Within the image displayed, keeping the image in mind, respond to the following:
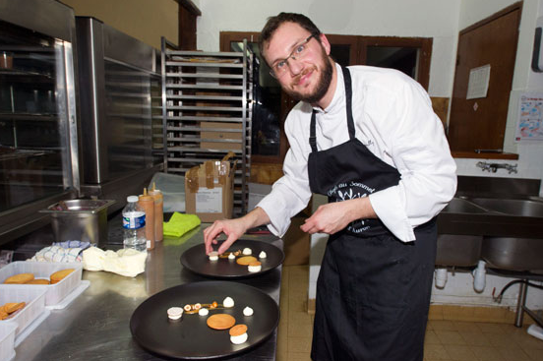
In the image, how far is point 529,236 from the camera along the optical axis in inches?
88.9

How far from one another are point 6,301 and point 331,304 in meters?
1.13

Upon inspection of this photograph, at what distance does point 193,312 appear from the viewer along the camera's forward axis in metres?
1.06

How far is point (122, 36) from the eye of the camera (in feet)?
7.14

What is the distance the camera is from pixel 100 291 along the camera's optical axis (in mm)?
1223

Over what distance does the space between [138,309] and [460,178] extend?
2.53 m

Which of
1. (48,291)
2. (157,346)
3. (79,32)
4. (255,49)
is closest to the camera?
(157,346)

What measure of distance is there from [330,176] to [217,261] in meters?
0.54

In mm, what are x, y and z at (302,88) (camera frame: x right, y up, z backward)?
(111, 332, -1354)

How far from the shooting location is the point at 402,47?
367 centimetres

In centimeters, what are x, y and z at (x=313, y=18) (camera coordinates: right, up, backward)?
(40, 155, -360)

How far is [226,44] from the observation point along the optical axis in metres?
3.70

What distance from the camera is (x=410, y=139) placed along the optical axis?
1204mm

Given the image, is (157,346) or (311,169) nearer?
(157,346)

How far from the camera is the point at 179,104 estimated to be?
342cm

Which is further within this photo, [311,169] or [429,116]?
[311,169]

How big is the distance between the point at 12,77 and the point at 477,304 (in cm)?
337

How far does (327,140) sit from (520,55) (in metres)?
2.07

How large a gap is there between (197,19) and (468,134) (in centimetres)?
273

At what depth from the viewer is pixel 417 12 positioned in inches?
140

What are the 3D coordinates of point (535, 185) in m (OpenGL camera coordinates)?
(1.90, -0.04, -2.69)

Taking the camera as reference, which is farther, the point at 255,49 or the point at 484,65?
the point at 255,49

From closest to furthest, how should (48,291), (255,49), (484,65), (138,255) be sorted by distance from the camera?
(48,291) → (138,255) → (484,65) → (255,49)
